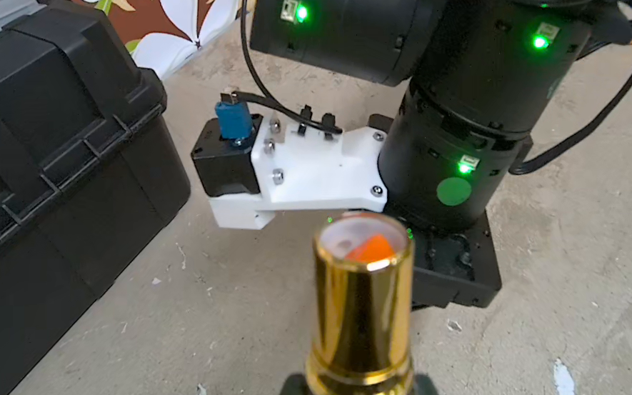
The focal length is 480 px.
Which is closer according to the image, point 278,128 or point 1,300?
point 278,128

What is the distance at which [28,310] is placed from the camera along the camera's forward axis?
1.139 feet

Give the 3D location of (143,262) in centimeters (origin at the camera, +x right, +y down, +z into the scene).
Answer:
(-13.5, 4.5, 41.0)

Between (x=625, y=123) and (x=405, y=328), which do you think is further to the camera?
(x=625, y=123)

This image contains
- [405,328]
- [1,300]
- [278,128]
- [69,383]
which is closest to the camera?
[405,328]

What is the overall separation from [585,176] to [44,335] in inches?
15.89

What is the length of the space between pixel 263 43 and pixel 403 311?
0.107m

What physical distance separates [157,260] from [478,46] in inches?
12.57

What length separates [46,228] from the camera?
337 mm

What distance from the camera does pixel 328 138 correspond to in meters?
0.233

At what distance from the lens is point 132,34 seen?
2.067 feet

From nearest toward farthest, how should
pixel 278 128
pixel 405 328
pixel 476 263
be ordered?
pixel 405 328 < pixel 476 263 < pixel 278 128

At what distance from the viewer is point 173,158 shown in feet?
1.361

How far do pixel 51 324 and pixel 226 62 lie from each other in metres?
0.362

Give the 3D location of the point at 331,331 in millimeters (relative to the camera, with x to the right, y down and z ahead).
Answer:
(3, 20, 81)

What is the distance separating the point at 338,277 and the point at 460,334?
9.73 inches

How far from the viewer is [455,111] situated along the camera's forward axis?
18.2cm

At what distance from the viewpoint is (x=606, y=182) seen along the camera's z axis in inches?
13.39

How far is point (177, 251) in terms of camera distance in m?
0.409

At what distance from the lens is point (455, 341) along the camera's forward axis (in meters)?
0.296

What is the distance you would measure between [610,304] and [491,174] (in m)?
0.149

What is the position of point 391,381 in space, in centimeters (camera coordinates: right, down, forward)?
(1.3, 2.8, 8.4)

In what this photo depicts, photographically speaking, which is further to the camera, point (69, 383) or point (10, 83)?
point (69, 383)
